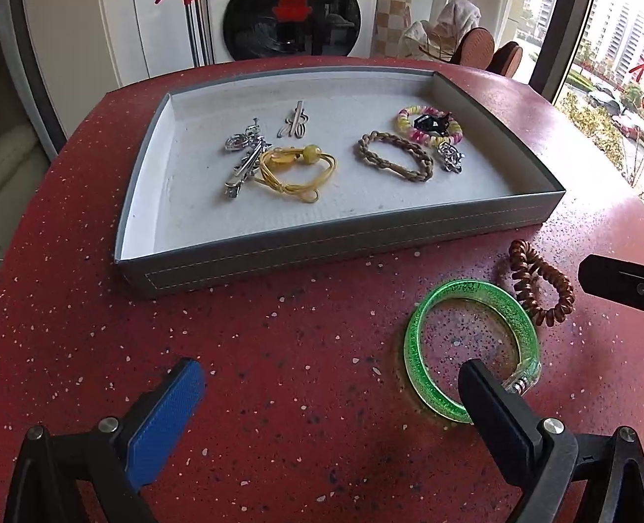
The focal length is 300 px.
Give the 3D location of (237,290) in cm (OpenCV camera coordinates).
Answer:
(-4.5, 1.5, 15.8)

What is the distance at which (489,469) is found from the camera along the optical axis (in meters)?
0.104

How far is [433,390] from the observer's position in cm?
11.6

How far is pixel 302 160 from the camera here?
0.215 meters

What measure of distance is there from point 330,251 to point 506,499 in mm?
160

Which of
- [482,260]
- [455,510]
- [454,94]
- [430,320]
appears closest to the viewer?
[455,510]

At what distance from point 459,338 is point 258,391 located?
0.105 metres

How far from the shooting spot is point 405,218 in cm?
14.8

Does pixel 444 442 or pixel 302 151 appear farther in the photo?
pixel 302 151

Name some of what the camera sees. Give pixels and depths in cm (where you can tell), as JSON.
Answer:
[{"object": "grey tray", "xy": [327, 245], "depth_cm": 15.2}, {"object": "braided bracelet", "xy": [397, 169]}, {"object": "brown spiral hair tie", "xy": [560, 280]}, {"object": "yellow cord tie", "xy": [294, 166]}, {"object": "red-handled mop", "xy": [200, 25], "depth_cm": 64.6}, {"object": "green glitter bangle", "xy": [522, 320]}]

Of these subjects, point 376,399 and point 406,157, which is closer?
point 376,399

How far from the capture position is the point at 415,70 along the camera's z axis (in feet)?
0.925

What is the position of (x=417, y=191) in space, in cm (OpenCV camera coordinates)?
(6.6, -4.9, 20.2)

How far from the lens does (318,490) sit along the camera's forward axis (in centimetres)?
10.3

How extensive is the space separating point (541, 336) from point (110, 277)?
0.269 m

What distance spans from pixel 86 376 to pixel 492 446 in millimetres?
193

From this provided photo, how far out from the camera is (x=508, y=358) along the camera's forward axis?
138 mm

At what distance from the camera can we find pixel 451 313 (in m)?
0.153
